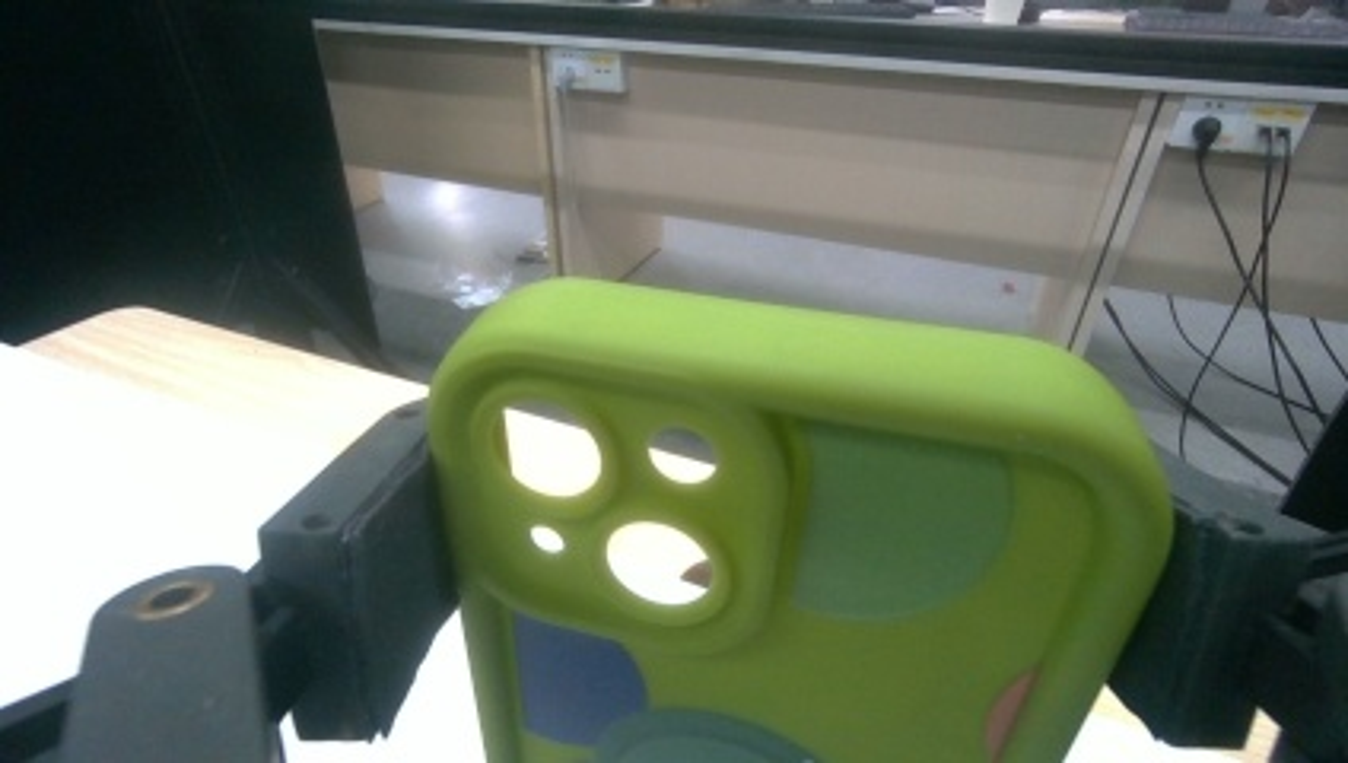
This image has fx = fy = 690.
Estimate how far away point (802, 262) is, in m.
2.204
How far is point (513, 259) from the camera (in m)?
2.181
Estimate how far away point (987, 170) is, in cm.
130.9
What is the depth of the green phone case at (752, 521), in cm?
7.5
